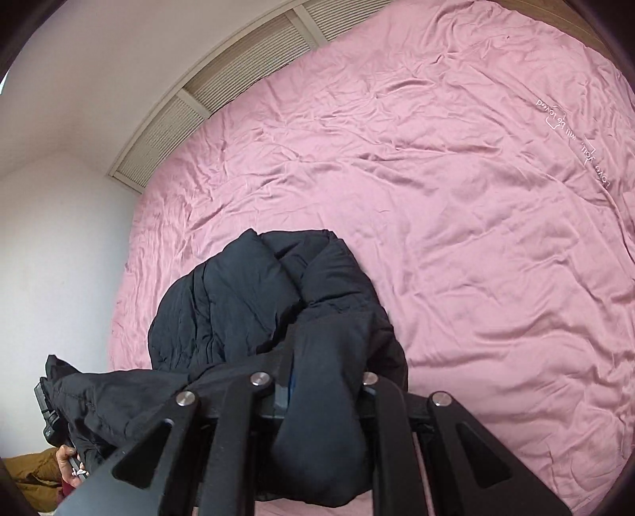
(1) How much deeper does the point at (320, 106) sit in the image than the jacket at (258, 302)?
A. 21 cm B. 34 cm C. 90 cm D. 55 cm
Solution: A. 21 cm
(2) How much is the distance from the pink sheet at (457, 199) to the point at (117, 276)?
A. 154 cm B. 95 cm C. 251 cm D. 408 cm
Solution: A. 154 cm
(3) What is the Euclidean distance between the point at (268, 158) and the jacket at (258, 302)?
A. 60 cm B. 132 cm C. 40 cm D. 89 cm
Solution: C. 40 cm
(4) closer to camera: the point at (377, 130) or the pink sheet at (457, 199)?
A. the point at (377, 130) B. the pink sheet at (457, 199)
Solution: B. the pink sheet at (457, 199)
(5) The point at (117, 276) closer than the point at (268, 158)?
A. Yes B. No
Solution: B. No
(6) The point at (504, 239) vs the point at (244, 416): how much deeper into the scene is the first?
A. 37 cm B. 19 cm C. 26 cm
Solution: B. 19 cm
